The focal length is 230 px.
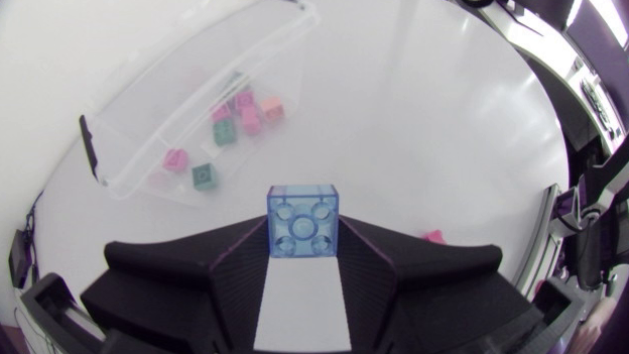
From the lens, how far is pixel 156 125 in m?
0.291

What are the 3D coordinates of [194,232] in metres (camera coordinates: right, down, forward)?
(-0.171, 0.083, 0.289)

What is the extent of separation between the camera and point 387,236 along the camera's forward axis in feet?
0.232

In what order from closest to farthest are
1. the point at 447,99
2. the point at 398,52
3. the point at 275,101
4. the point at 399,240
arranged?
the point at 399,240
the point at 275,101
the point at 447,99
the point at 398,52

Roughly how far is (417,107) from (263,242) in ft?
1.215

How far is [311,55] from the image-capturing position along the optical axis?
0.408m

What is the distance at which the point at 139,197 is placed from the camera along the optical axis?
1.002 feet

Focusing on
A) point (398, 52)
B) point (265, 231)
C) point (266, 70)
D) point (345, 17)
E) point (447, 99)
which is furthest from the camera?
point (345, 17)

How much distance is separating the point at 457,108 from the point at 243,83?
0.384 m

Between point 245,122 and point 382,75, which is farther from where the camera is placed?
point 382,75

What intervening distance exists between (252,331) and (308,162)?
0.875 ft

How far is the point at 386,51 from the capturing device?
415mm

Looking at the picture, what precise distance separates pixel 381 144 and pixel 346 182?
0.272 feet

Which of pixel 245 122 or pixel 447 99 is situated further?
pixel 447 99

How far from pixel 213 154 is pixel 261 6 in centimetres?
20.9

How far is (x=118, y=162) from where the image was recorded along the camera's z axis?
17.3 cm

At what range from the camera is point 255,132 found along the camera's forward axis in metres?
0.299

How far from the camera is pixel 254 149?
332 millimetres

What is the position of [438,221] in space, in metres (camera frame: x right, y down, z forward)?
(0.180, 0.067, 0.293)

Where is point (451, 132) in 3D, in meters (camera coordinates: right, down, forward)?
(0.241, -0.073, 0.344)

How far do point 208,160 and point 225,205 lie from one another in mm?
86

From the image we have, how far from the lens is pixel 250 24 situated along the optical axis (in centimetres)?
27.7

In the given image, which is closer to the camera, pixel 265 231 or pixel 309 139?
pixel 265 231
